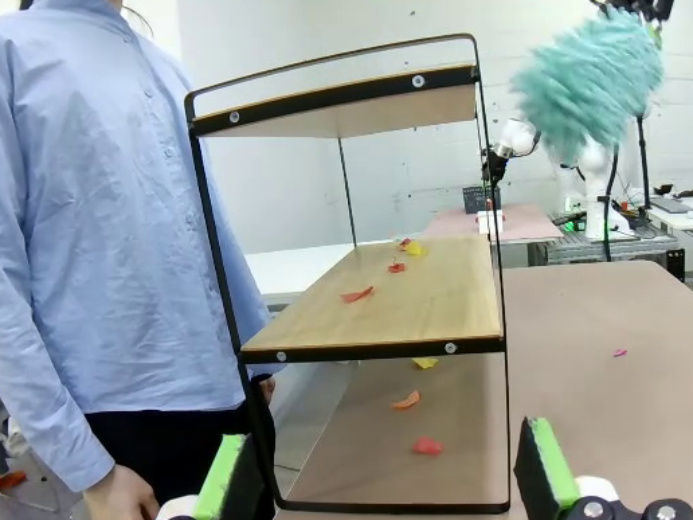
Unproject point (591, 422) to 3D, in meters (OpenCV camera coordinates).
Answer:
(0.260, 0.168, 0.449)

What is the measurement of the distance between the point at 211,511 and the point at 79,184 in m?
0.46

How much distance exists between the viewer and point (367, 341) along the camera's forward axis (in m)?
0.35

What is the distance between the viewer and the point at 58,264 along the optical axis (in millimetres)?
451

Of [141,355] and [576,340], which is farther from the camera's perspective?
[576,340]

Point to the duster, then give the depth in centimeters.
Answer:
(586, 81), 33.1 centimeters

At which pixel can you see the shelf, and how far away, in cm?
(390, 300), 43.8 cm

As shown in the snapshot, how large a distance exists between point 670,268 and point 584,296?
4.273 feet

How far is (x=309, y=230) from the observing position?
121.68 inches

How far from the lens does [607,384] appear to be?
513 millimetres

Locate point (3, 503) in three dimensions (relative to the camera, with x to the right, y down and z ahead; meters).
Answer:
(-1.587, 1.083, 1.628)

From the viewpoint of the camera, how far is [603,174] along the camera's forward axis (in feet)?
5.85

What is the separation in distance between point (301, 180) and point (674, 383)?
2.67m

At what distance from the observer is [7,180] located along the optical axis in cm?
39.7

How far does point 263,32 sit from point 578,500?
115.52 inches

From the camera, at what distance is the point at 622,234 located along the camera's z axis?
1796 mm

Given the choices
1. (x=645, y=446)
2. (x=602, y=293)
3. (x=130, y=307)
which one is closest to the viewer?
(x=645, y=446)

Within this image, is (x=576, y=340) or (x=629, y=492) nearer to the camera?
(x=629, y=492)

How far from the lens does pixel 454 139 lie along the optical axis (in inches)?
133.59
